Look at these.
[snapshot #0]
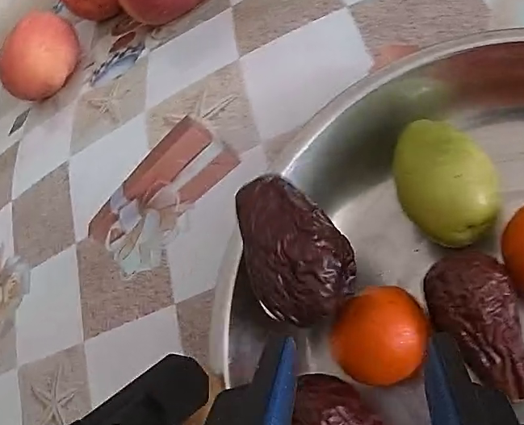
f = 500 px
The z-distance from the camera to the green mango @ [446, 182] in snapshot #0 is 16.6cm.
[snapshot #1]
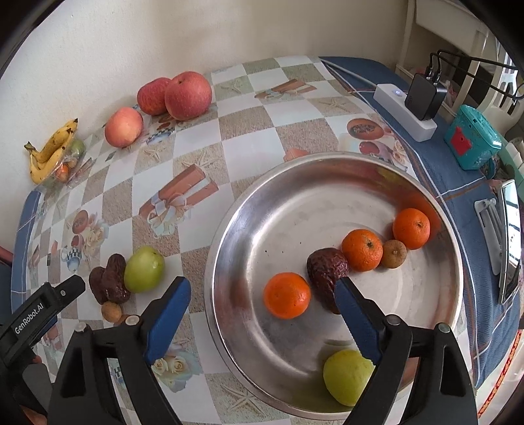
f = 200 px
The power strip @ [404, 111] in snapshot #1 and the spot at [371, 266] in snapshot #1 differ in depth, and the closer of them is the spot at [371, 266] in snapshot #1.
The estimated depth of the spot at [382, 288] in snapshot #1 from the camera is 15.4cm.
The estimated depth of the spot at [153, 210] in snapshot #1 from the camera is 21.3cm.
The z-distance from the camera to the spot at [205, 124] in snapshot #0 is 27.0cm.
